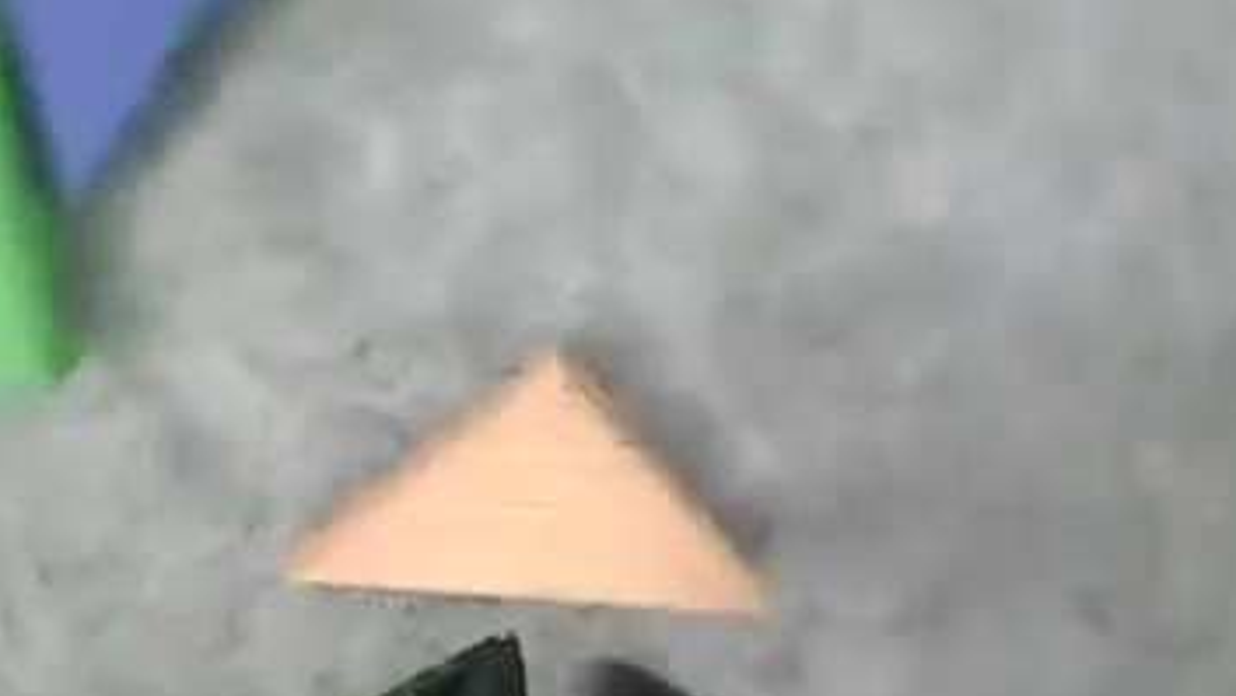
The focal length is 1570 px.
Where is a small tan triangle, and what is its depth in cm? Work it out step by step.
Pixel: (537, 501)
Edges: (526, 596), (543, 356)
Size in the image = √((543 − 526)² + (596 − 356)²) = 241 px
Real size ≈ 2.5 cm
Depth = focal length × real size / size in the image = 1570 × 2.5 / 241 = 16.3 cm
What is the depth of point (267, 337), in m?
0.152
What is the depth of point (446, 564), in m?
0.156
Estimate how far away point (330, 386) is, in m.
0.155
